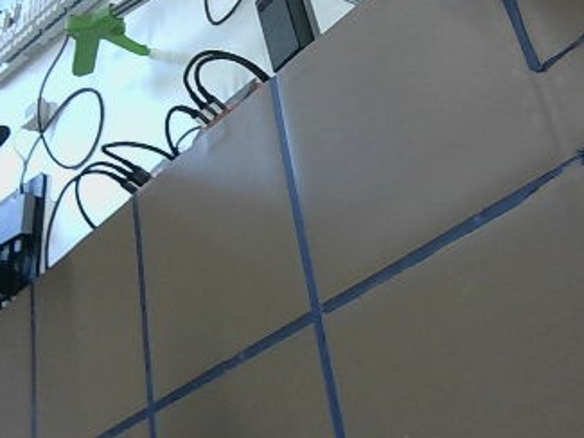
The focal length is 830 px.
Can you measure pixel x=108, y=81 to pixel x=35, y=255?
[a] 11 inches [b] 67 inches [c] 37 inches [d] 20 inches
a
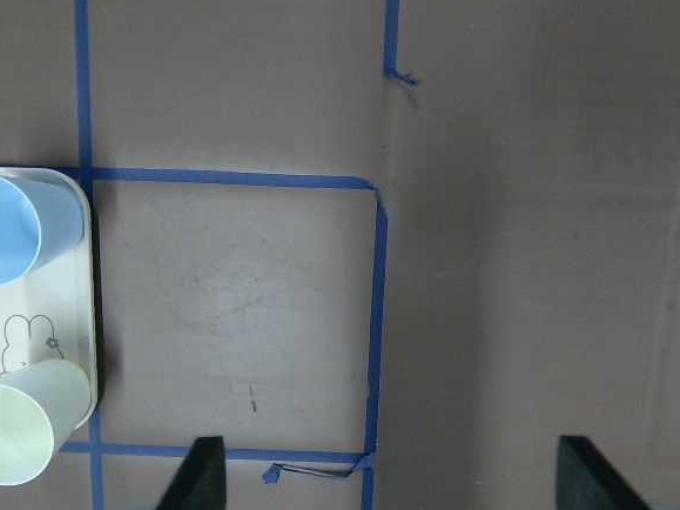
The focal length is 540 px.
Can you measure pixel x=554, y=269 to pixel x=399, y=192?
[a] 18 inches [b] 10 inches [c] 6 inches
c
